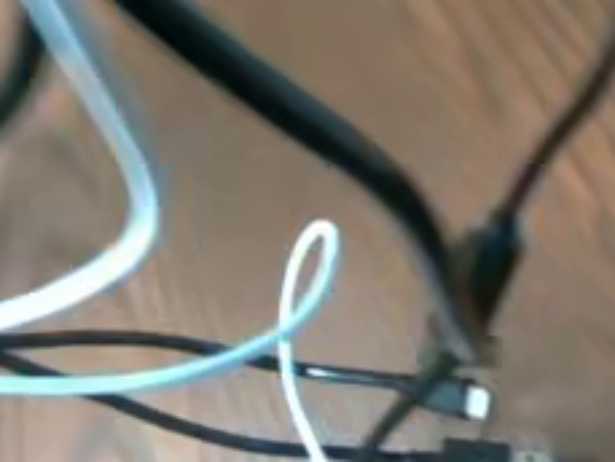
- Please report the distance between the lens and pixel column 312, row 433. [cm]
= 34.3
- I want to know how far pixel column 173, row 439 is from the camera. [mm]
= 375
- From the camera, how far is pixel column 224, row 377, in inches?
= 14.8
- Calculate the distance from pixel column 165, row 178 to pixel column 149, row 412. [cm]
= 12.1
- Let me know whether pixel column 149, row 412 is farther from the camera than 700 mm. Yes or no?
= No
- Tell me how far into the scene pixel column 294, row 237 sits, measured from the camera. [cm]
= 39.2
